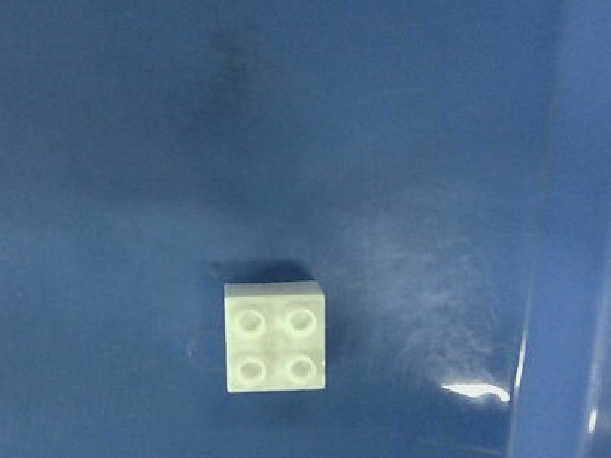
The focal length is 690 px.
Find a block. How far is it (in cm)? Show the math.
Position in the image: (273, 320)
Opposite edges: (274, 284), (276, 390)
Size in the image = √((276 − 274)² + (390 − 284)²) = 106 px
Real size ≈ 3.5 cm
Depth = focal length × real size ÷ size in the image = 690 × 3.5 ÷ 106 = 22.8 cm
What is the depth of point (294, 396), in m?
0.251
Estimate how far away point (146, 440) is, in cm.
25.3
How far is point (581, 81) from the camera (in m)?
0.221
